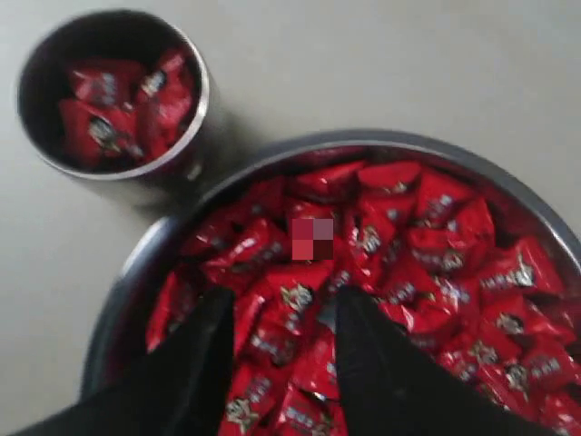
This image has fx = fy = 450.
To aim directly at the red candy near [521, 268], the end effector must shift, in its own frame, down.
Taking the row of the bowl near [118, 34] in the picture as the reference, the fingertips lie below it.
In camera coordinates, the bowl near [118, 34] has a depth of 17.4 centimetres.
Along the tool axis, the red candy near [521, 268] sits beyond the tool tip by 8.9 centimetres.
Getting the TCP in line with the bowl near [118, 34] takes 6.4 centimetres to the left and 7.1 centimetres up.
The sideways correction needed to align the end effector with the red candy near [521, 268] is 11.3 centimetres to the right.
